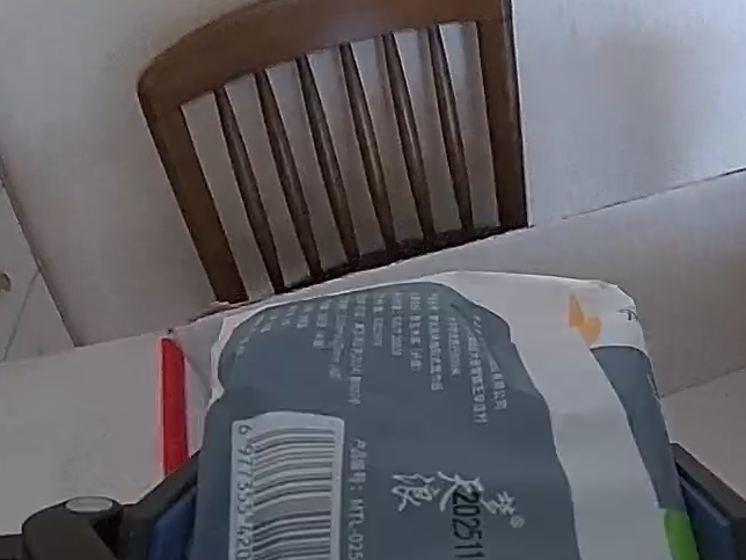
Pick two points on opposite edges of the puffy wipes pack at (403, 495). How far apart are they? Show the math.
Real span: about 7.1 cm
Edges: (196, 499), (679, 492)
Span in the image = sqrt((679 - 196)^2 + (499 - 492)^2) = 483 px
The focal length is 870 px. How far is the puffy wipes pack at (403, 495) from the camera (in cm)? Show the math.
Depth = focal length * real span / span in the image = 870 * 7.1 / 483 = 12.8 cm
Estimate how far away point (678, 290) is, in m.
0.364
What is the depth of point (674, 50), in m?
1.156
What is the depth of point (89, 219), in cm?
112.8
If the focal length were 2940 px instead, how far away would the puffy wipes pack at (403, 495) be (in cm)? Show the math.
Depth = focal length * real span / span in the image = 2940 * 7.1 / 483 = 43.2 cm
